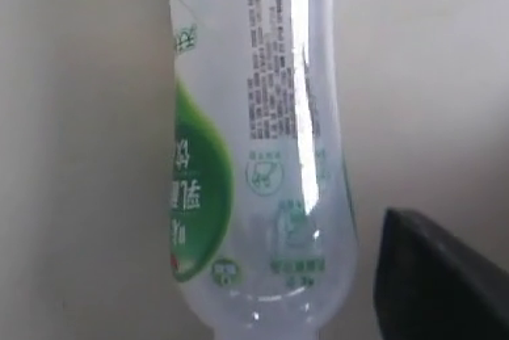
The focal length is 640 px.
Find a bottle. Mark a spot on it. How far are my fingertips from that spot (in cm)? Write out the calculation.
Where the fingertips would meet: pixel (188, 253), depth ~ 12.0 cm
Bottle: pixel (261, 209), depth ~ 19.2 cm
Forward = object depth - fingertip depth = 19.2 - 12.0 = 7.2 cm
Right of the fingertips ~ 2.3 cm
Down from the fingertips ~ 0.6 cm
Total distance = sqrt(forward**2 + right**2 + down**2) = sqrt(7.2**2 + 2.3**2 + 0.6**2) = 7.6 cm
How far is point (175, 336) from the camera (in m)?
0.24
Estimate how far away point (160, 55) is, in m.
0.26
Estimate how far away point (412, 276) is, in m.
0.10
